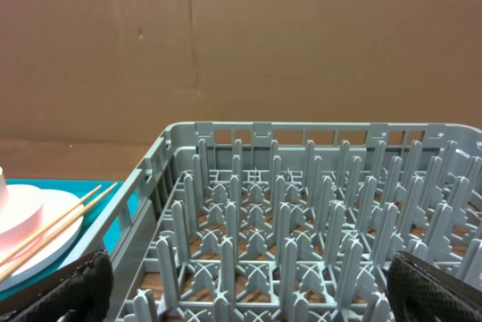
> Straight-line distance, gripper fingertips to the dish rack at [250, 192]? Give it in inches.
About 12.7 inches from the dish rack.
> Which way should I jog the tool to line it up with the round pale pink plate at [58, 199], left or right?
The round pale pink plate at [58, 199]? left.
> find the forward offset of the round pale pink plate at [58, 199] from the fingertips along the gripper's pointing direction
Give it in inches.
10.4 inches.
